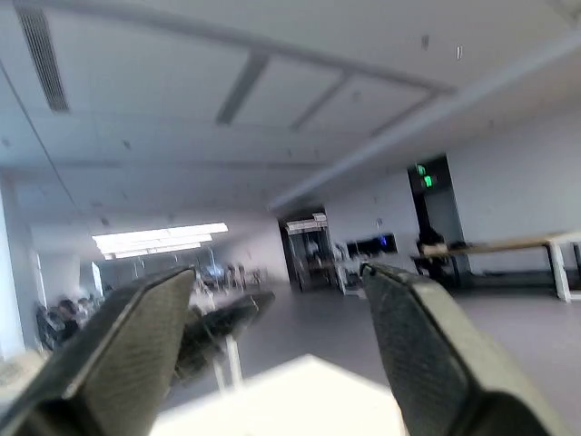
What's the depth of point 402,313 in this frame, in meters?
Its depth is about 0.070 m.
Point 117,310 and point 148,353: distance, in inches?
~0.5 in
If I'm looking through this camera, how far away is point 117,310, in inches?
Looks like 2.5 in.
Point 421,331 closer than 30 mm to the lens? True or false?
False
